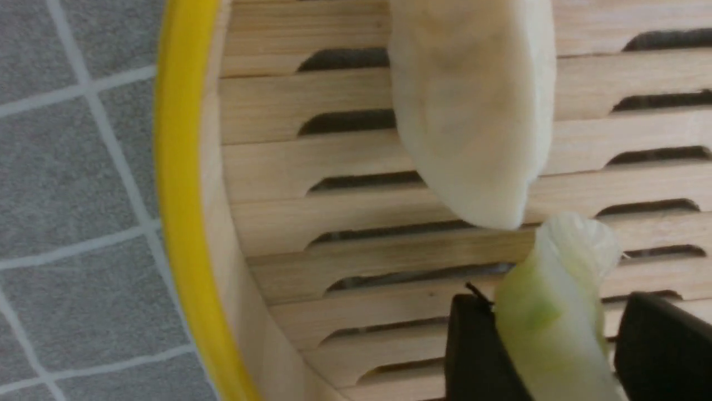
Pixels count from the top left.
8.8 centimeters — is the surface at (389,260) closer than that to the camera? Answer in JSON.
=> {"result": false}
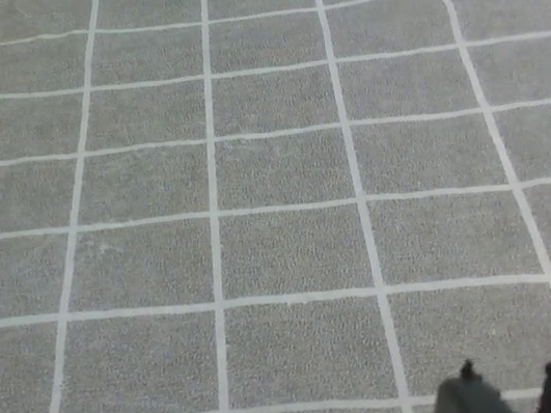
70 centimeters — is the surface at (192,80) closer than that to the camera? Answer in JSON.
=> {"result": true}
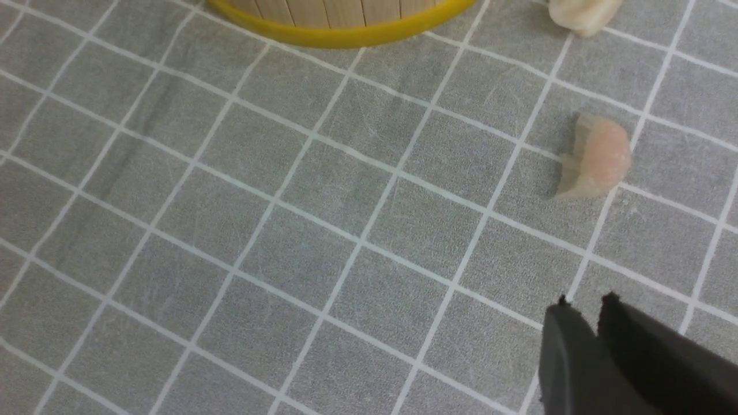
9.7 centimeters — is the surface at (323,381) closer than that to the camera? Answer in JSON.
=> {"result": false}
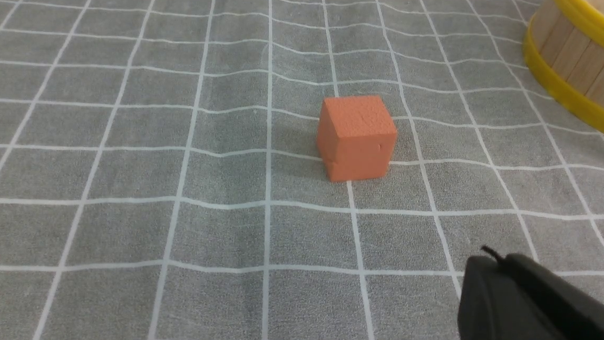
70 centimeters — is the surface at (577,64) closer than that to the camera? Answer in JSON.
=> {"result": true}
